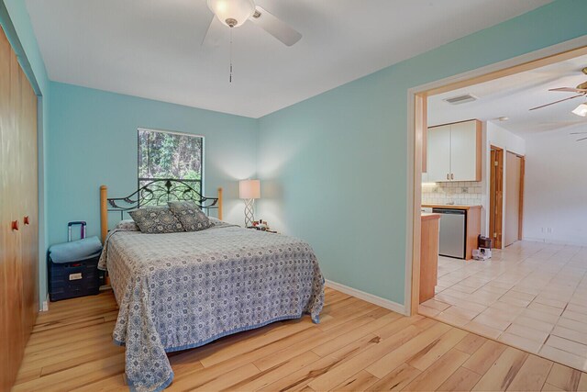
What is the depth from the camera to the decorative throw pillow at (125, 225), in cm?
338.4
